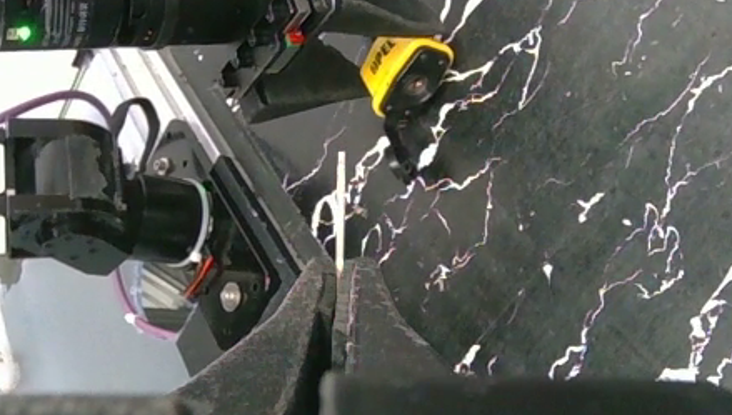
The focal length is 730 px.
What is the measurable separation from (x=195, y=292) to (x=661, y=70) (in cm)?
35.2

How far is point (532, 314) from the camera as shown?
33.2cm

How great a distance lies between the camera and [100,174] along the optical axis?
442mm

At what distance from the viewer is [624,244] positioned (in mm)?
305

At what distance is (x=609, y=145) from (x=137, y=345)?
0.419 meters

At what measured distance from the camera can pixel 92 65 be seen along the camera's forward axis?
738 millimetres

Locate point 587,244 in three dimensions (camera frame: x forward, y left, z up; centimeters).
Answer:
(31.6, -9.8, -1.6)

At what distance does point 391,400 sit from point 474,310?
32.9cm

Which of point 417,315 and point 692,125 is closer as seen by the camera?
point 692,125

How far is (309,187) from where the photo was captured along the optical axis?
1.505 ft

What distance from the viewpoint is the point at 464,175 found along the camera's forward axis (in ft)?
1.219

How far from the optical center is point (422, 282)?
381 mm

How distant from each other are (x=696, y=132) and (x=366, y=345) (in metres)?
0.243

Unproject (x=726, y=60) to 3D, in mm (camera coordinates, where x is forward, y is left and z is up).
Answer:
(285, -145, 59)

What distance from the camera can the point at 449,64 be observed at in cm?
37.8

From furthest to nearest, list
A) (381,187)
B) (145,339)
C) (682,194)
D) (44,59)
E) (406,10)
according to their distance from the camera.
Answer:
1. (44,59)
2. (145,339)
3. (381,187)
4. (406,10)
5. (682,194)

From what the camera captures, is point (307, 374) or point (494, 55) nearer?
point (307, 374)

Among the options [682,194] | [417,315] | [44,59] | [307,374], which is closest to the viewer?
[307,374]

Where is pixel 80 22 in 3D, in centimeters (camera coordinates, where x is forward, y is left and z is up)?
(29.2, 11.5, 7.5)

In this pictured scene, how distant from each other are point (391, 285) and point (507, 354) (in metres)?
0.083

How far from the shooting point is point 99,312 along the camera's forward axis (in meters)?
0.641

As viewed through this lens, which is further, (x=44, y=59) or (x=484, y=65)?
(x=44, y=59)

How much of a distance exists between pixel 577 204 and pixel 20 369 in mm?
639
